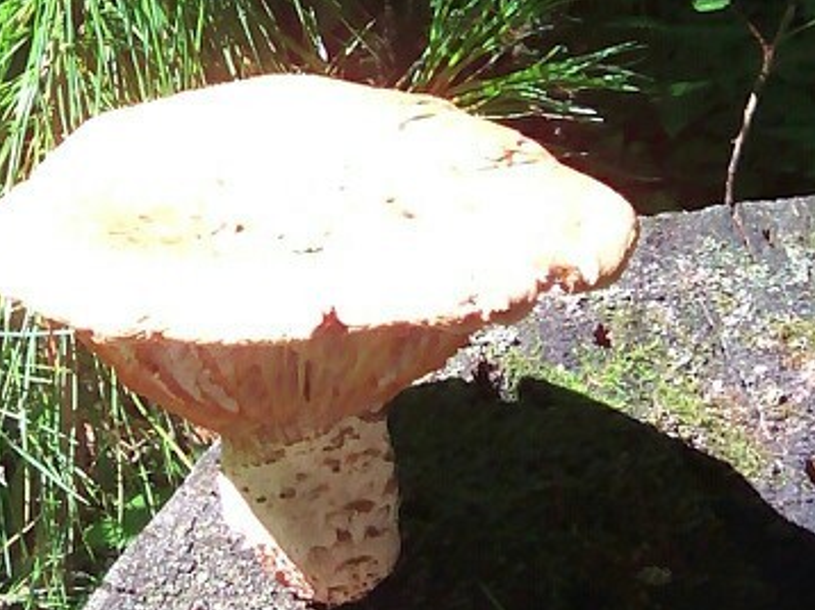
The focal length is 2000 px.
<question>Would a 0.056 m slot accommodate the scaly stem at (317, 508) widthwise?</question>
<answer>yes</answer>
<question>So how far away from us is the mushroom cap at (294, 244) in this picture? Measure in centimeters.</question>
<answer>roughly 36.9 cm</answer>
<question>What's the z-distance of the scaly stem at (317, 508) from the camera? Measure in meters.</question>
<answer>roughly 0.398 m</answer>
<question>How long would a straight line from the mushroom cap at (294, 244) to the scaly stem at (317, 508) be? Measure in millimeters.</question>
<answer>roughly 59 mm</answer>
